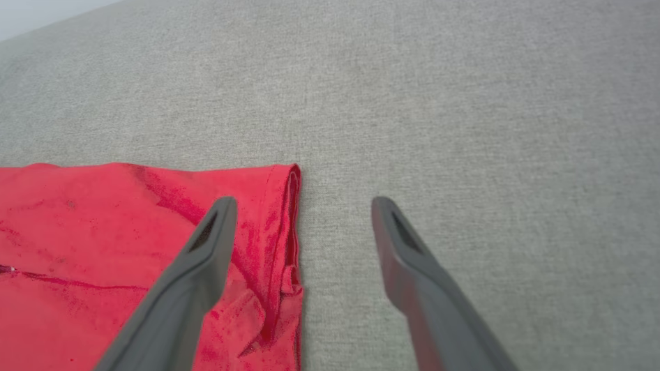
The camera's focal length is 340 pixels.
Depth of the garment at (63, 268) from the viewer?
Approximately 0.202 metres

Tell me whether pixel (128, 243) is closer to the camera than pixel (98, 125). (Y/N)
Y

How far off is pixel (504, 183) from whoever took this picture?
Approximately 0.188 metres

Tell me the distance from the viewpoint to pixel (481, 51).
Approximately 0.232 metres

What's the spatial distance between pixel (504, 183) and the garment at (63, 268)?
Approximately 0.269 metres

Which sits further from the lens, pixel (616, 332) or pixel (439, 300)?
Pixel (616, 332)

